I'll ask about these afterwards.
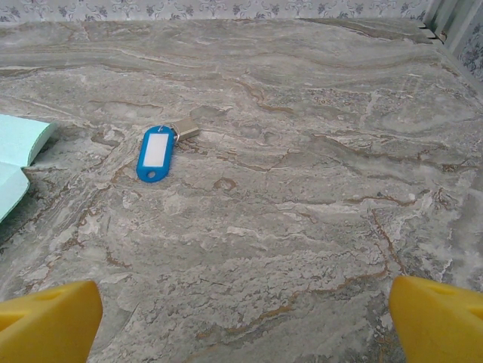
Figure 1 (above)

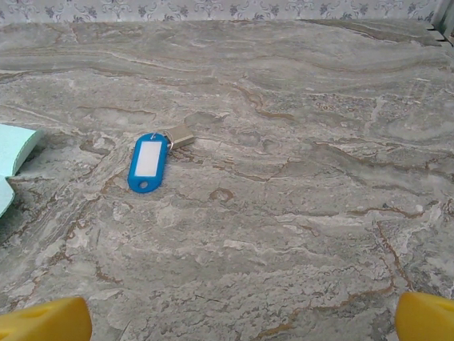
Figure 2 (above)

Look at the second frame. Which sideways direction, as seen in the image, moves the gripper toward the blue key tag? left
